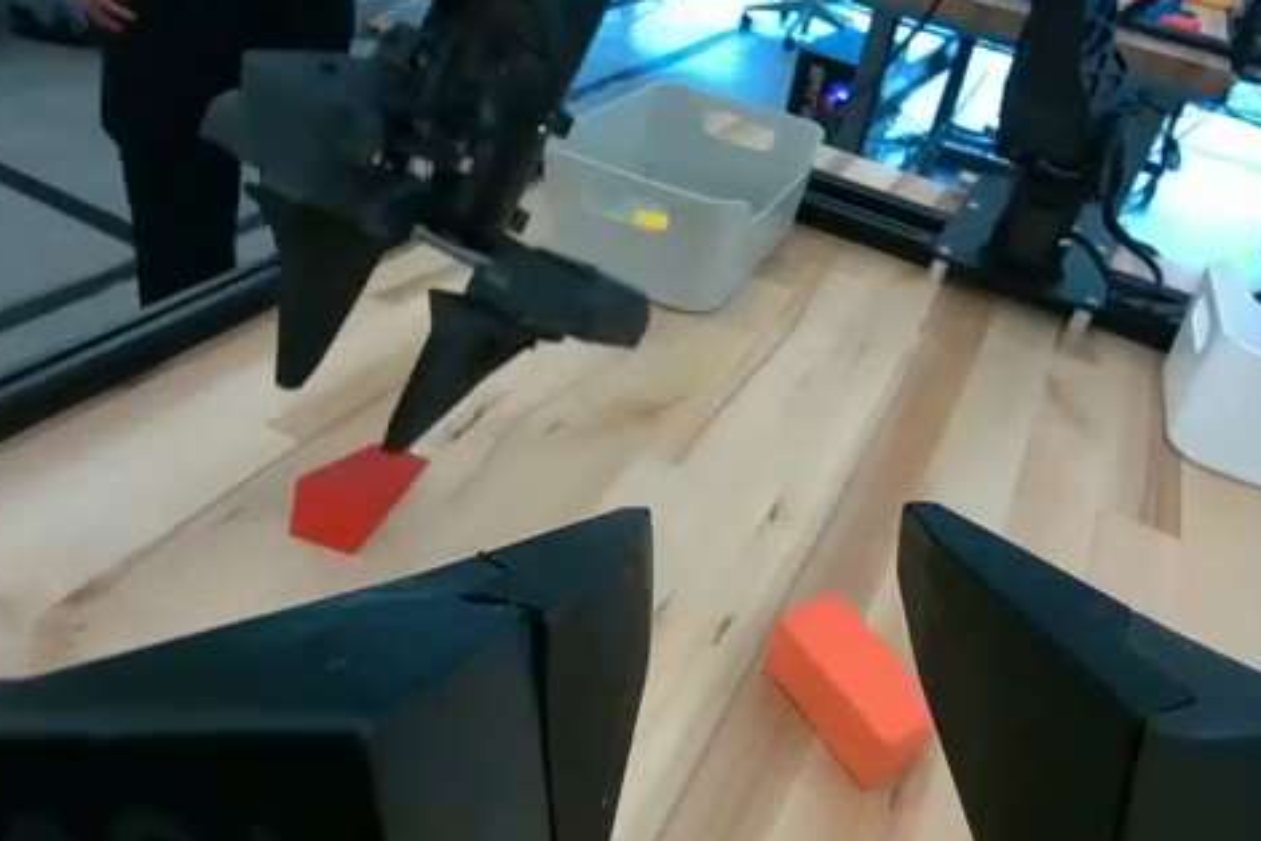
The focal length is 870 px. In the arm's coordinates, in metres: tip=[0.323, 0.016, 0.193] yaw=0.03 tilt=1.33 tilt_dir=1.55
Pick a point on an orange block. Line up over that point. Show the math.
Orange block: pixel (858, 695)
Where the gripper would land: below the picture
Error right in the picture ~ 0.080 m
Error up in the picture ~ 0.114 m
Picture right, in the arm's axes = (cos(yaw), sin(yaw)) = (cos(0.03), sin(0.03)) = (1.000, 0.030)
Picture up, in the arm's axes = (-sin(yaw), cos(yaw)) = (-0.030, 1.000)
Move = error right * picture right + error up * picture up = 0.080 * (1.000, 0.030) + 0.114 * (-0.030, 1.000) = (0.077, 0.116) m
Goal = tip + move = (0.323, 0.016) + (0.077, 0.116) = (0.400, 0.132) m
Distance to move = sqrt(0.077**2 + 0.116**2) = 0.139 m
Lined up to begin with (within 0.02 m)? 0.139 >= 0.02, so no
